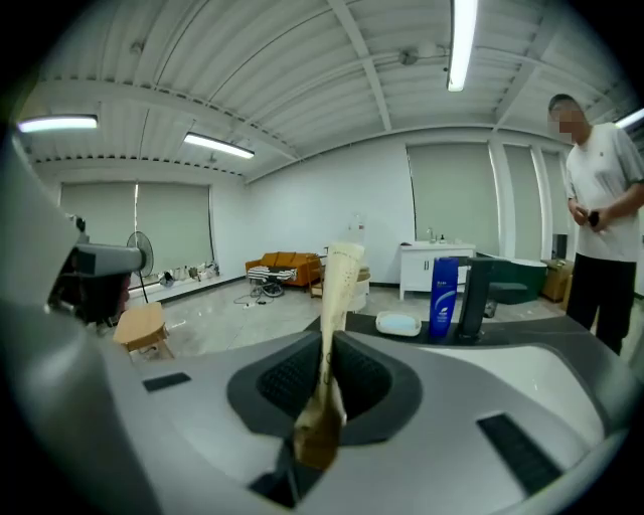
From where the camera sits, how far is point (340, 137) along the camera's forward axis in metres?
2.435

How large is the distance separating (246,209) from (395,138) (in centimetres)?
407.7

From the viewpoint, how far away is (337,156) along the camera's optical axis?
2.717m

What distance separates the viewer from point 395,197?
240.3cm

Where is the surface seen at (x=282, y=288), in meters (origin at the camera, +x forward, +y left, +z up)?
(3.026, 0.946, -0.676)

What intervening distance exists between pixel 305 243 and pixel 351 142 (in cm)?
225.8

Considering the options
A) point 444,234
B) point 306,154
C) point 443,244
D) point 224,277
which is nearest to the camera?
point 443,244

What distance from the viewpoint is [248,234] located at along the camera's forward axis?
13.330 feet

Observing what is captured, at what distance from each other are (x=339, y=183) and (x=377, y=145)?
1.028m

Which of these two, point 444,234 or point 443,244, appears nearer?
point 443,244

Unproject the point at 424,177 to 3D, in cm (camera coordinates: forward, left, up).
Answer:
(218.1, -165.6, 134.7)

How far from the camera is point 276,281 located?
2887 mm

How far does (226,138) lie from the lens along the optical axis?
2.011 metres

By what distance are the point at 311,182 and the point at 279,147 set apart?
96.6 cm

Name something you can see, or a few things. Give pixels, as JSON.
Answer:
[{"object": "tube", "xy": [341, 277]}]

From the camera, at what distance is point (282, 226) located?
354.8 cm

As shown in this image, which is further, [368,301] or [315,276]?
[315,276]

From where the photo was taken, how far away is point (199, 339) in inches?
53.32
